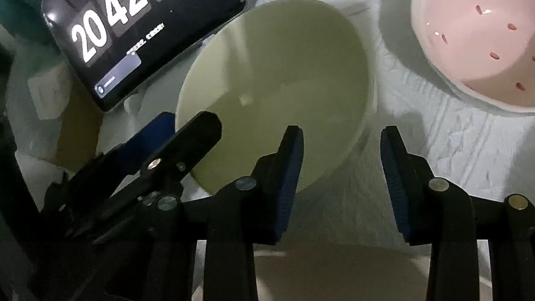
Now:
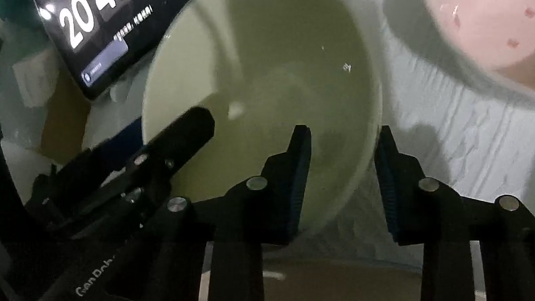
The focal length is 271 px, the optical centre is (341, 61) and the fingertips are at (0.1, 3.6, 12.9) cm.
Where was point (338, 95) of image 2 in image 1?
[336, 102]
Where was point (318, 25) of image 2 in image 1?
[319, 45]
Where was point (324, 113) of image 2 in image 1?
[323, 118]
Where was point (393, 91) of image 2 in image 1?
[387, 101]
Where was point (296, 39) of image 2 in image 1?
[299, 57]
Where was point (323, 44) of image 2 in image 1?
[325, 59]
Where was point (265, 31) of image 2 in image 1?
[272, 49]
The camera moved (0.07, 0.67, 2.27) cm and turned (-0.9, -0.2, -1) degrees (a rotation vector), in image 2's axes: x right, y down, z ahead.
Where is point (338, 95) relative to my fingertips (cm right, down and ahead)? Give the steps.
Match in image 1: (336, 102)
Lens distortion: small
Corrected for the turn = (336, 102) rotated by (0.9, 0.2, 1) degrees = (336, 98)
Parallax in y = 98 − 95 = 3 px, too small to triangulate
Depth by eye ≈ 13.9 cm
Right of the camera = (x − centre x) × depth ÷ focal length = (338 − 341) × 13.9 ÷ 271 = -0.2 cm
Down from the camera = (y − centre y) × depth ÷ focal length = (95 − 61) × 13.9 ÷ 271 = 1.7 cm
From the fingertips = (right, down, depth) − fingertips = (-0.2, 1.7, 13.9) − (0.1, 3.6, 12.9) = (-0.3, -1.9, 1.0) cm
Between the fingers? maybe
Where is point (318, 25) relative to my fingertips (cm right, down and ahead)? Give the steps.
Match in image 1: (319, 45)
Lens distortion: too large to triangulate
Depth by eye ≈ 13.1 cm
Right of the camera = (x − centre x) × depth ÷ focal length = (318 − 341) × 13.1 ÷ 271 = -1.1 cm
Down from the camera = (y − centre y) × depth ÷ focal length = (25 − 61) × 13.1 ÷ 271 = -1.7 cm
From the fingertips = (right, down, depth) − fingertips = (-1.1, -1.7, 13.1) − (0.1, 3.6, 12.9) = (-1.2, -5.3, 0.2) cm
Between the fingers? no
